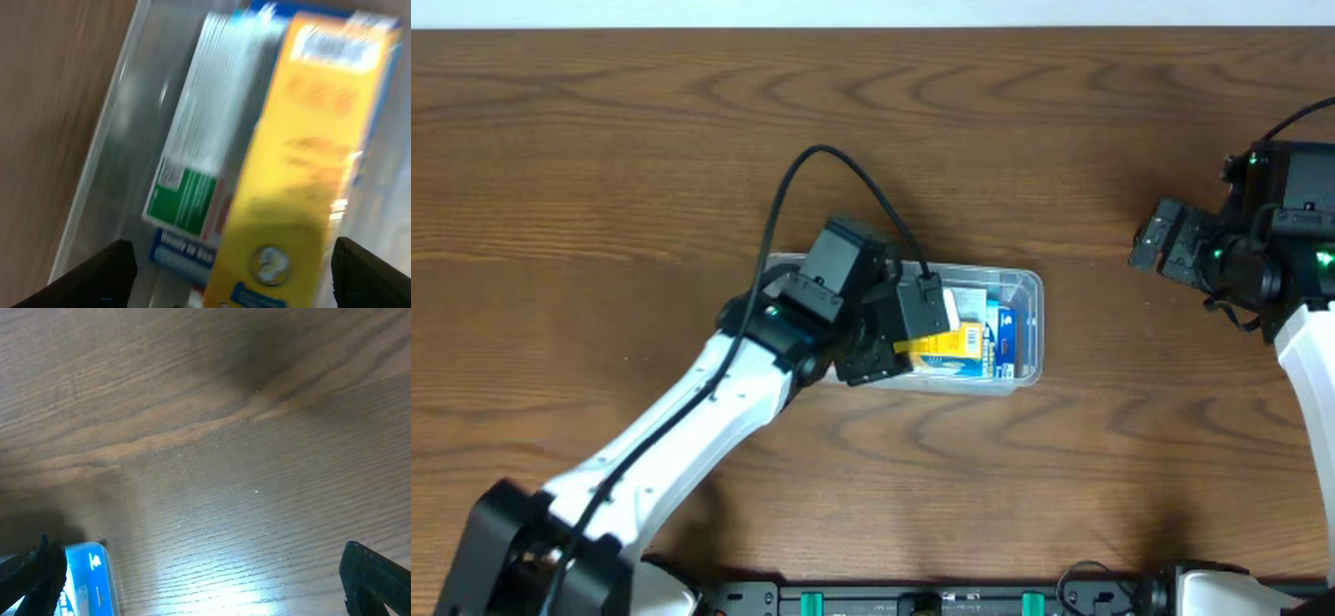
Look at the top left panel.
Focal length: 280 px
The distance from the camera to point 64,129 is 25.7 cm.
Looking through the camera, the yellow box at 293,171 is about 10.9 cm away.
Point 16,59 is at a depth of 28.3 cm.
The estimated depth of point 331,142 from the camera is 10.5 cm.
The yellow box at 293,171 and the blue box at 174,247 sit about 10.6 cm from each other.
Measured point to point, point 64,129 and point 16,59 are 9.4 cm apart.
